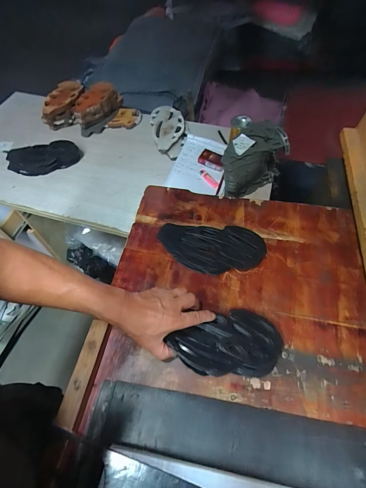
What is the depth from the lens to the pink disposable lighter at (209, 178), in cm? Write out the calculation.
Edges: (200, 170), (217, 187)
Physical size parallel to the image plane ~ 8.0 cm
Apparent size = sqrt((217 - 200)**2 + (187 - 170)**2) = 24 px
Focal length ~ 260 px
Depth = focal length * physical size / apparent size = 260 * 8.0 / 24 = 86.7 cm
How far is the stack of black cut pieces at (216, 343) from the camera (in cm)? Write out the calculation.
Edges: (163, 340), (283, 344)
Physical size parallel to the image plane ~ 21.2 cm
Apparent size = sqrt((283 - 163)**2 + (344 - 340)**2) = 120 px
Depth = focal length * physical size / apparent size = 260 * 21.2 / 120 = 45.9 cm
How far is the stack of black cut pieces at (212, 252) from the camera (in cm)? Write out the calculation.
Edges: (160, 242), (266, 246)
Physical size parallel to the image plane ~ 23.6 cm
Apparent size = sqrt((266 - 160)**2 + (246 - 242)**2) = 106 px
Depth = focal length * physical size / apparent size = 260 * 23.6 / 106 = 57.9 cm
